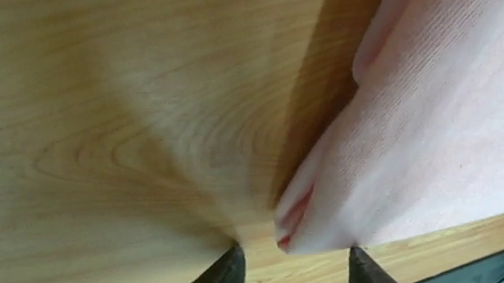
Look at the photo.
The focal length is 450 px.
I need the distance from the fingertips to the pink cloth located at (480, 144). In cm, please. Answer: 6.8 centimeters
